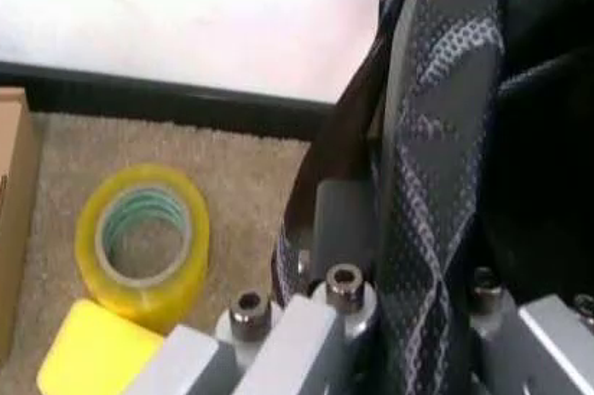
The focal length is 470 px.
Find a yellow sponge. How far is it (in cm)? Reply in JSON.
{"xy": [98, 352], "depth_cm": 39.9}
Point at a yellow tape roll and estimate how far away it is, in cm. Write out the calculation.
Pixel: (147, 191)
Edges: (81, 212), (205, 269)
Size in pixels = √((205 - 81)² + (269 - 212)²) = 136 px
True size ≈ 12.8 cm
Distance = focal length × true size / size in pixels = 470 × 12.8 / 136 = 44.2 cm
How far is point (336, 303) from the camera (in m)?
0.092
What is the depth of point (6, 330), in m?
0.403
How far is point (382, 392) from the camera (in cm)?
8.9
